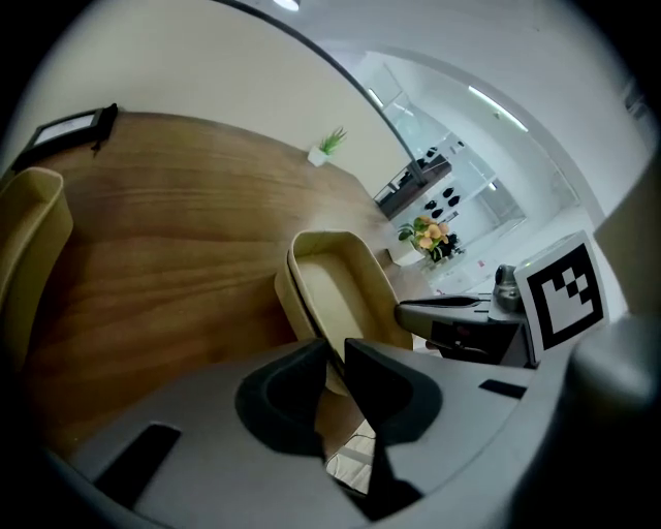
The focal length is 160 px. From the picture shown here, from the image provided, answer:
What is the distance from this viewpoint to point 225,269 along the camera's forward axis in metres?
0.131

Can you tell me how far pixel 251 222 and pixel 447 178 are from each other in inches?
137.28

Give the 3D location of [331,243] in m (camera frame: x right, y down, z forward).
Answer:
(-0.002, -0.021, 0.171)

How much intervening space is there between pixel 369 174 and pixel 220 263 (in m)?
0.743

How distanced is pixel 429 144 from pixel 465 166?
2.882 feet

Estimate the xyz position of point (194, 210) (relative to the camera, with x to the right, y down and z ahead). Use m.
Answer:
(-0.152, -0.058, 0.134)

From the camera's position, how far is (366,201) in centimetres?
52.8

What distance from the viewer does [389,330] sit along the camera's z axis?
6.41 inches

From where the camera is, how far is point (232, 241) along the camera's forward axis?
15.0 centimetres

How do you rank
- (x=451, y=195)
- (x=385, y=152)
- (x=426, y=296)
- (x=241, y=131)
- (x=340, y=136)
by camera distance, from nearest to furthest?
(x=241, y=131)
(x=340, y=136)
(x=426, y=296)
(x=385, y=152)
(x=451, y=195)

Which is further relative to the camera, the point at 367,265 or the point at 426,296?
the point at 426,296

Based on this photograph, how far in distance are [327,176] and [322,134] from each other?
146mm

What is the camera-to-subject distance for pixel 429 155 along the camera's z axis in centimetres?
246.1

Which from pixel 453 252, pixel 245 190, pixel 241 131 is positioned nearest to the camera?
pixel 245 190

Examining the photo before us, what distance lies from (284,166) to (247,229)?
0.711 ft

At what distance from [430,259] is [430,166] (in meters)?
4.224

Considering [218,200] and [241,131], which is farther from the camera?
[241,131]

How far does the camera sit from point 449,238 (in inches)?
178.76

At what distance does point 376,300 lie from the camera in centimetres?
17.5

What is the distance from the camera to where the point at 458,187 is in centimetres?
224.7

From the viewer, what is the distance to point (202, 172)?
162 mm

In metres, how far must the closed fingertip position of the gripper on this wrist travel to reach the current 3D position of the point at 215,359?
0.100

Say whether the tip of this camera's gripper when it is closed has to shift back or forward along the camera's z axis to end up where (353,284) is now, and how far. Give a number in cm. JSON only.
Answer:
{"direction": "forward", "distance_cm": 7.5}

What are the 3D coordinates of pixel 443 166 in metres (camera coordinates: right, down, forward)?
(0.913, -0.794, 1.010)

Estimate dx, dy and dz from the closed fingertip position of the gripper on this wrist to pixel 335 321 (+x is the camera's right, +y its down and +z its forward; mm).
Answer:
(-6, 6, 41)

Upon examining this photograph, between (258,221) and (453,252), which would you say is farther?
(453,252)

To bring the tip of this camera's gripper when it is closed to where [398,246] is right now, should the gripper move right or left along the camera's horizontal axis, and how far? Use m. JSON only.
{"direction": "right", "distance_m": 0.154}
